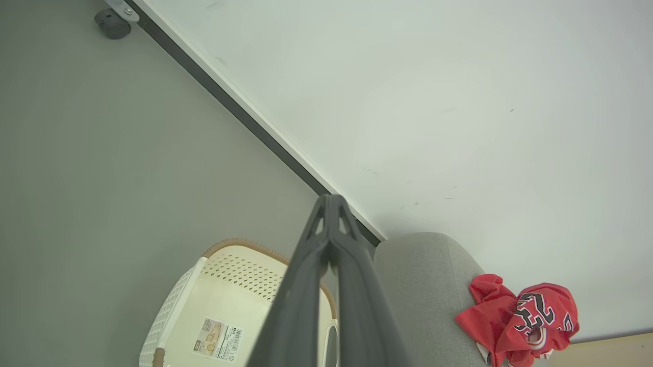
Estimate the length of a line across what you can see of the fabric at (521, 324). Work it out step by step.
Real size: about 24.1 cm
Edges: (459, 315), (575, 333)
Size in pixels = sqrt((575 - 459)^2 + (333 - 315)^2) = 117 px
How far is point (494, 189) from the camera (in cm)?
72.4
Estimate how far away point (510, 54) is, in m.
0.51
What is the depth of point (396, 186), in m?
0.77
